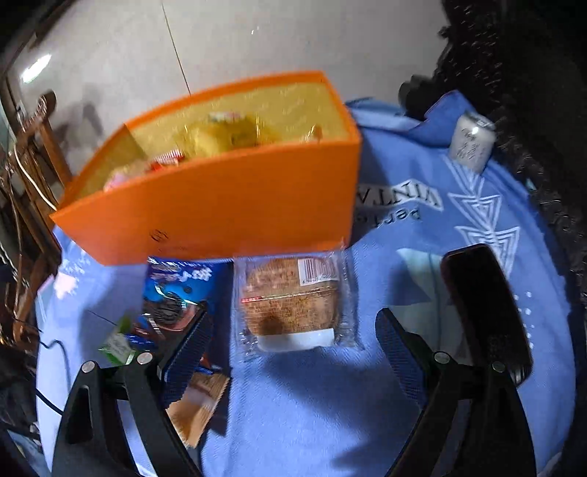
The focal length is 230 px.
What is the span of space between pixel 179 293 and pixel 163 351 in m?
0.106

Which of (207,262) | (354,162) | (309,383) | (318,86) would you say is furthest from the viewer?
(318,86)

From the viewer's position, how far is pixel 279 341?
0.498ft

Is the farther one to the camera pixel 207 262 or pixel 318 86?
pixel 318 86

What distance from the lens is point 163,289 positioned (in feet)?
0.551

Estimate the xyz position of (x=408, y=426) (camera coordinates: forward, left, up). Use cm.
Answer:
(11.6, -8.6, -13.4)

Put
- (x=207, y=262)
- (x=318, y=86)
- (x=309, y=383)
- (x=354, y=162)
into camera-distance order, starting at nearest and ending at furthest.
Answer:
(x=354, y=162) → (x=309, y=383) → (x=207, y=262) → (x=318, y=86)

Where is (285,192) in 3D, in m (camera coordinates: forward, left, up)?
(0.148, 0.006, 0.039)

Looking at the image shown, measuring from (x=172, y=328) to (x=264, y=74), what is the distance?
1.344 ft

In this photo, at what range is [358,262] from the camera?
20.2cm

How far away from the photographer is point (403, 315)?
16.6 cm

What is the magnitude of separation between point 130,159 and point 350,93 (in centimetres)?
40.9

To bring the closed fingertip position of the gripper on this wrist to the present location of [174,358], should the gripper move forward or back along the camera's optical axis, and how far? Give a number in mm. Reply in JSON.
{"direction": "back", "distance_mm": 61}

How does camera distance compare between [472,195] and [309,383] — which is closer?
[309,383]

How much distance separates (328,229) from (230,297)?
10.6 centimetres

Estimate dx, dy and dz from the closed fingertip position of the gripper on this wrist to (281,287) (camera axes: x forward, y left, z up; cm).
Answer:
(4.4, 1.2, 0.8)

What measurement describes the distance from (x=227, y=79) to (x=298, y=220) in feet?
1.141

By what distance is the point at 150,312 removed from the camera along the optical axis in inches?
6.07

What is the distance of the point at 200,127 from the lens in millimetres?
176

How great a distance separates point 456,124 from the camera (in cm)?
22.7

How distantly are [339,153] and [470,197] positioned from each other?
0.239 meters

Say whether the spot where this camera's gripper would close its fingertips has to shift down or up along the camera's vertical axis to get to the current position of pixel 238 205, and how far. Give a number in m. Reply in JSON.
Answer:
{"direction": "up", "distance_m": 0.068}

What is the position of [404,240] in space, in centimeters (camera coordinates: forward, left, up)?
(20.1, -10.5, 0.9)

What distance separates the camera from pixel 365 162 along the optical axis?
280 mm

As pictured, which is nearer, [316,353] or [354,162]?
[354,162]

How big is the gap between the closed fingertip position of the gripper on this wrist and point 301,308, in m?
0.033

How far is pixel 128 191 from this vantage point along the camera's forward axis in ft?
0.442
